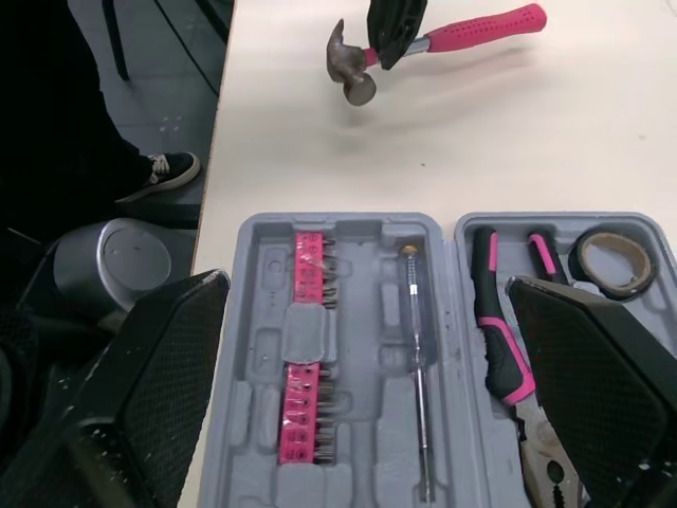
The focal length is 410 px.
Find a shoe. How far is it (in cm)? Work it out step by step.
Position in the image: (175, 169)
Opposite edges: (150, 156), (160, 191)
Span in pixels = sqrt((160 - 150)^2 + (191 - 156)^2) = 36 px
True span ≈ 9.1 cm
Distance from the camera = focal length * true span / span in pixels = 410 * 9.1 / 36 = 103.6 cm
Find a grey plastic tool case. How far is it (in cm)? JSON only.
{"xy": [374, 473], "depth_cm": 18.6}
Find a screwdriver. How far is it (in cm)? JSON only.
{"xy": [409, 253], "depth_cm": 23.7}
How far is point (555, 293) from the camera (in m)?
0.082
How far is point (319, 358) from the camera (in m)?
0.207
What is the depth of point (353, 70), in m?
0.273
